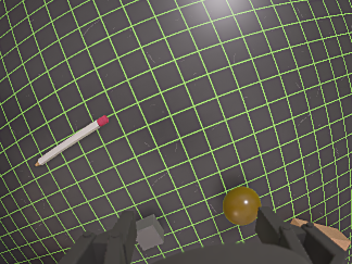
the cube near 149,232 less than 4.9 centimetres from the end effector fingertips no
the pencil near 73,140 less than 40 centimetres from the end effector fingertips yes
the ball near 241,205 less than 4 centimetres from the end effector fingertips no
